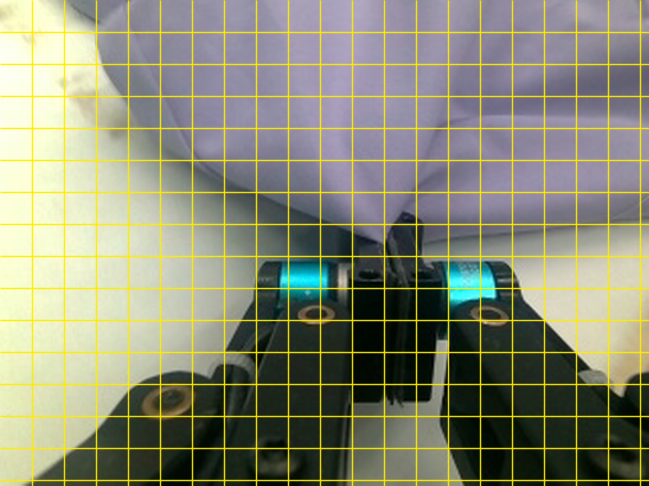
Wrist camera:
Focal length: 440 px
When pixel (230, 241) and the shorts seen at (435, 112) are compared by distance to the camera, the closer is the shorts seen at (435, 112).
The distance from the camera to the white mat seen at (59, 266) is 11.2 cm.
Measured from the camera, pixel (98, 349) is 10.3 cm away.
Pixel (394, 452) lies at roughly 9.8 cm from the camera.
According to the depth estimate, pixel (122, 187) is 12.3 cm from the camera.
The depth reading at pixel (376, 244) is 9.4 cm.
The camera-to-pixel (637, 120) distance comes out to 13.5 cm.
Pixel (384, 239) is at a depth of 9.5 cm.
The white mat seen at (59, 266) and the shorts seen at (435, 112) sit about 9.8 cm from each other.
